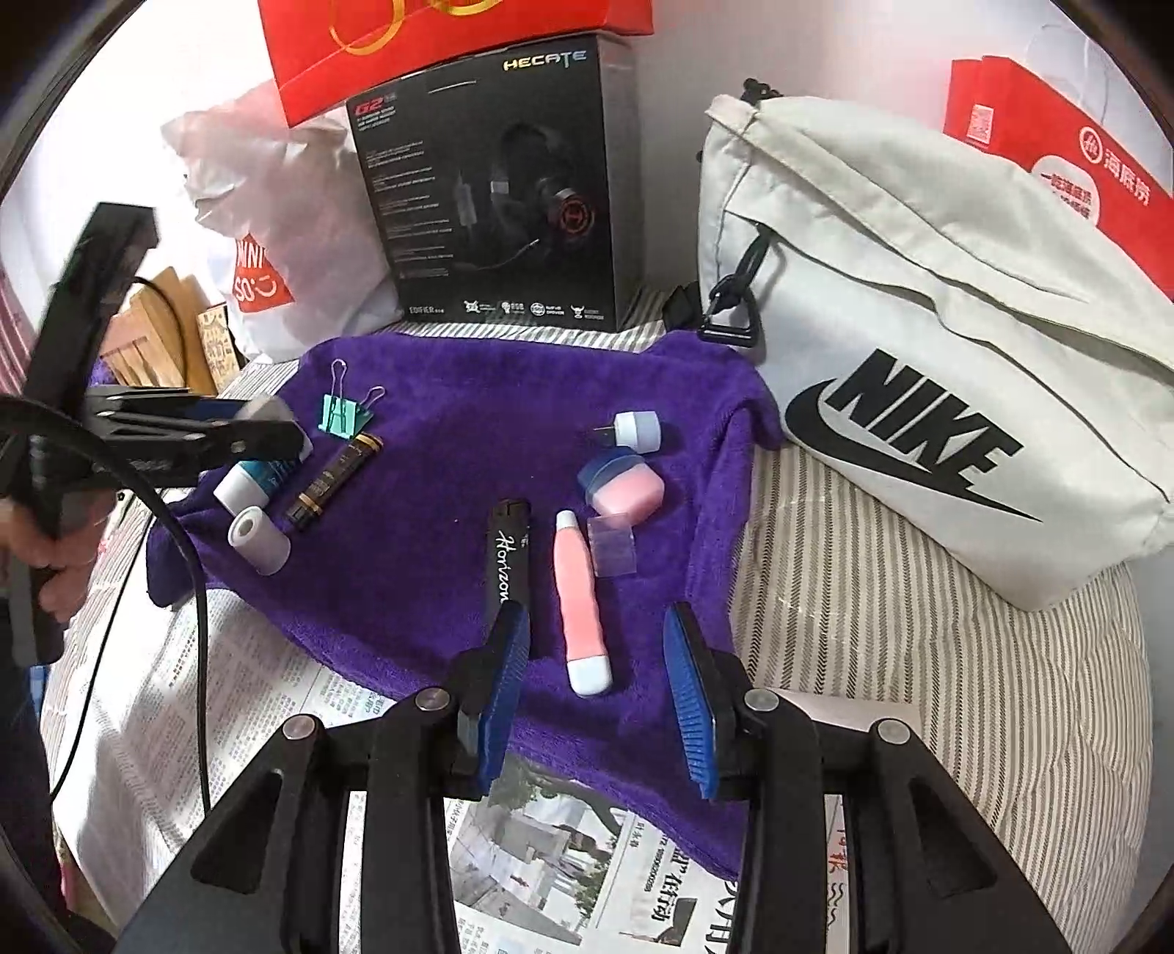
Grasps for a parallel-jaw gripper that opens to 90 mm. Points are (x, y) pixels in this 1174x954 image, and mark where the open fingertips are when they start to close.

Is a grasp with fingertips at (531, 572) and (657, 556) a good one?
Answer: Yes

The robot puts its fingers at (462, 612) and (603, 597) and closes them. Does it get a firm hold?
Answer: No

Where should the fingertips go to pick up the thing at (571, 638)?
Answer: [[528, 579], [661, 556]]

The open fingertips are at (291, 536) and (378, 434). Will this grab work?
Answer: No

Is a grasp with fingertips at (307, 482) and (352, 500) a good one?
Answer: Yes

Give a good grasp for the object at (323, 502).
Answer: [[306, 482], [367, 486]]

